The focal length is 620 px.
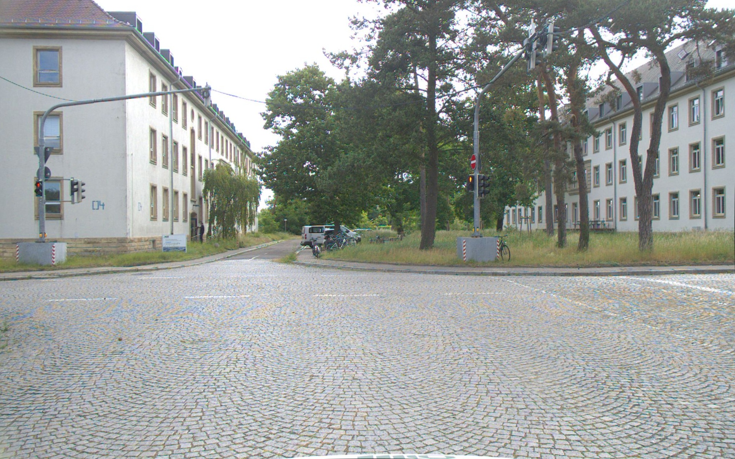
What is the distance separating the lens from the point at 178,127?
46566 mm

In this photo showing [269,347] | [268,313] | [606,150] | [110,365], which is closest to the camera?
[110,365]

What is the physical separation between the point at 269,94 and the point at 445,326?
39630 millimetres

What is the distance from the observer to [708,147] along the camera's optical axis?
47.0m

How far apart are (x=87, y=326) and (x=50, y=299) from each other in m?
4.84

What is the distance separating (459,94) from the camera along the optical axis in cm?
3111

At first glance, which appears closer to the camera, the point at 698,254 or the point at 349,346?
the point at 349,346

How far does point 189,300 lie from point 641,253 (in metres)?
17.7

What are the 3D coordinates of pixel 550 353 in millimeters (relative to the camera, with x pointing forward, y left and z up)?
(7601, -2177, -1493)

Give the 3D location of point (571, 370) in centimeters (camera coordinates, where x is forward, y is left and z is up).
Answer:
(659, -211, -147)

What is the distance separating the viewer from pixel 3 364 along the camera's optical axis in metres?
7.27

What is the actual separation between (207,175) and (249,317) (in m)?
44.6

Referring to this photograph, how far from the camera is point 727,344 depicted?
8476mm

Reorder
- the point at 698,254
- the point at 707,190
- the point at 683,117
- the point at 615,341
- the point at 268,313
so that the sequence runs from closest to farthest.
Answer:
the point at 615,341 → the point at 268,313 → the point at 698,254 → the point at 707,190 → the point at 683,117

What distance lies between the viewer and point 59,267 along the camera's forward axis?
24.8 meters

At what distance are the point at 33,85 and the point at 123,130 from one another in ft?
17.7

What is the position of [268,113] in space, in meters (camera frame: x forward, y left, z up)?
(44.09, 7.52, 7.68)

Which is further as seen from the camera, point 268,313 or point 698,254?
point 698,254

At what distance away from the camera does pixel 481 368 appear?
677 cm

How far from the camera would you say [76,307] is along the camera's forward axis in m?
12.4

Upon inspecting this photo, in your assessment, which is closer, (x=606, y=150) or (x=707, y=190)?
(x=707, y=190)

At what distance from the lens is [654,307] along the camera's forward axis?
1213 cm

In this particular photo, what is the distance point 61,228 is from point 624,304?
3110cm
